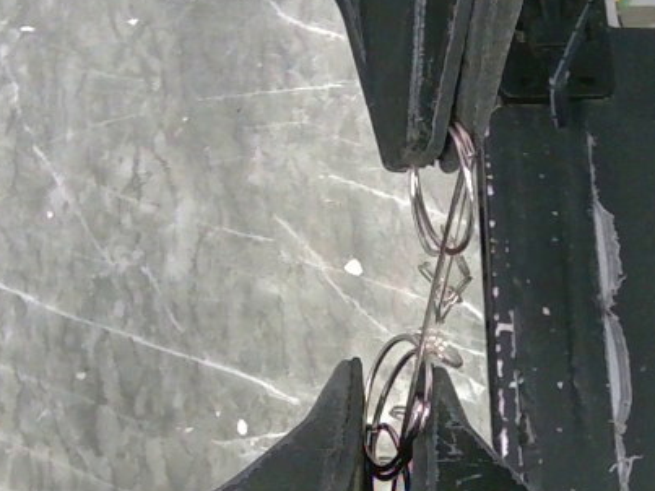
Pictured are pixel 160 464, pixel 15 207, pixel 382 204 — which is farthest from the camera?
pixel 15 207

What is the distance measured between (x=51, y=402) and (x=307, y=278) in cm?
15.4

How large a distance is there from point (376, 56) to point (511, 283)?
0.957 ft

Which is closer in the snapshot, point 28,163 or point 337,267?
point 337,267

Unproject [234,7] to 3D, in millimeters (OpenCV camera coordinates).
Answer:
(-56, -150, 468)

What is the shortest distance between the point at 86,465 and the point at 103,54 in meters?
0.249

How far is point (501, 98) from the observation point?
42.2 centimetres

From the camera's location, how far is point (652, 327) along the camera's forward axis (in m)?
0.362

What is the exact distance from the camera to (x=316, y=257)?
406 mm

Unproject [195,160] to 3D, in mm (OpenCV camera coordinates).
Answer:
(-76, -50, 436)

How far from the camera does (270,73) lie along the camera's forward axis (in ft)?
1.472

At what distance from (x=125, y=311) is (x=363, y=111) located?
0.589 ft

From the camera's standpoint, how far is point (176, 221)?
425mm

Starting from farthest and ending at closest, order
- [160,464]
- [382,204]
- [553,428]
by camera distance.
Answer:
1. [382,204]
2. [160,464]
3. [553,428]

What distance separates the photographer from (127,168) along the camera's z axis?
0.440m

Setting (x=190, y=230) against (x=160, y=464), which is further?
(x=190, y=230)

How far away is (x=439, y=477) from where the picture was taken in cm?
8.3

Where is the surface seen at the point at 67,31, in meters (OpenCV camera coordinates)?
(-0.160, -0.133, 0.477)

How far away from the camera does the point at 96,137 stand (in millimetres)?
450

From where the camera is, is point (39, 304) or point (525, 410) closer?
point (525, 410)

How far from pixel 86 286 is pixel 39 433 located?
83mm

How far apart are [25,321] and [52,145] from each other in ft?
0.353

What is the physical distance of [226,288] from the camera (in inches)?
16.04
